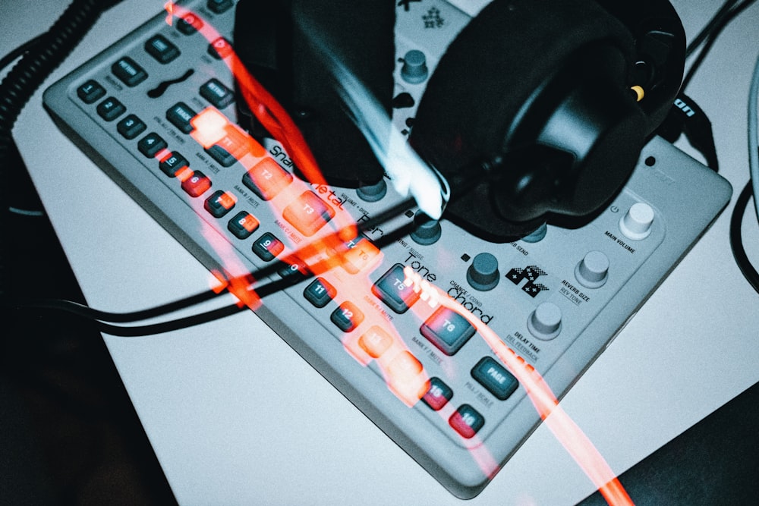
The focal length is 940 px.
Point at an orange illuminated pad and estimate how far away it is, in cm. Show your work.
Location: (308, 213)
Edge pixels: (282, 215), (334, 212)
Span in pixels = √((334 - 282)² + (215 - 212)²) = 52 px
True span ≈ 2.4 cm
Depth = focal length × true span / span in pixels = 940 × 2.4 / 52 = 43.4 cm
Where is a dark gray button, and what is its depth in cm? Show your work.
Location: (395, 290)
Edge pixels: (385, 273), (407, 309)
Span in pixels = √((407 - 385)² + (309 - 273)²) = 42 px
True span ≈ 1.9 cm
Depth = focal length × true span / span in pixels = 940 × 1.9 / 42 = 42.5 cm
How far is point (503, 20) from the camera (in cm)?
37.7
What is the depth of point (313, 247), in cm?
42.1
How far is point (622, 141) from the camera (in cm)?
37.9
